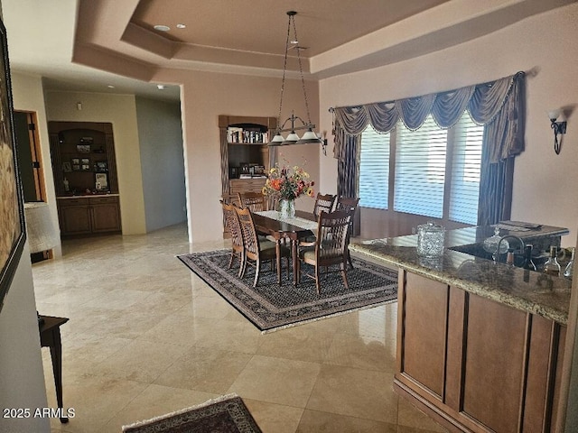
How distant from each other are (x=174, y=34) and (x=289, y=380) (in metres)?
4.87

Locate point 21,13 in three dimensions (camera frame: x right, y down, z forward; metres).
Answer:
(-2.37, -1.80, 3.44)

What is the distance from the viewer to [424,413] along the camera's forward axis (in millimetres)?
2381

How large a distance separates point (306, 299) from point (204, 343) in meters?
1.30

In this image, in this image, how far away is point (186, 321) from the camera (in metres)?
3.76

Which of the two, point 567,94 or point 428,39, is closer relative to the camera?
point 567,94

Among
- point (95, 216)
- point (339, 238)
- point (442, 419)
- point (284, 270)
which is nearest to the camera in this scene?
point (442, 419)

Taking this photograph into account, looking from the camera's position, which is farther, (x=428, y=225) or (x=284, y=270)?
(x=284, y=270)

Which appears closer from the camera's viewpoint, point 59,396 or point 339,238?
point 59,396

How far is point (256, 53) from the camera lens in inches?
255

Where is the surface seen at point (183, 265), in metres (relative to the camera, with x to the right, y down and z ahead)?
(-1.54, 0.72, 5.67)

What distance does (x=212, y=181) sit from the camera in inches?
276

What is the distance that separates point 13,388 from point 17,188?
0.83m

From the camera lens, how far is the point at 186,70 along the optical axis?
6.54 meters

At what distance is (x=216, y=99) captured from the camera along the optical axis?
683 cm

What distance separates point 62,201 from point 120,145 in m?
1.57

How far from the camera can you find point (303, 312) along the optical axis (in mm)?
3883

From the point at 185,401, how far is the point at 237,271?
2.74 m

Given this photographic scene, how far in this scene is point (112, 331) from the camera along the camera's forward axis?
11.7 feet

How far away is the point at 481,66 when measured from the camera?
16.0 feet

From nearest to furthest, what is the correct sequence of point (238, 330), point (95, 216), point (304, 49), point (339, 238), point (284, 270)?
point (238, 330) → point (339, 238) → point (284, 270) → point (304, 49) → point (95, 216)

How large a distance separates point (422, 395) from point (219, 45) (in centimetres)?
556

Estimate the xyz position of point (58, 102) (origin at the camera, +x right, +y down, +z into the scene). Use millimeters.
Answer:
(-4383, -2170, 7363)
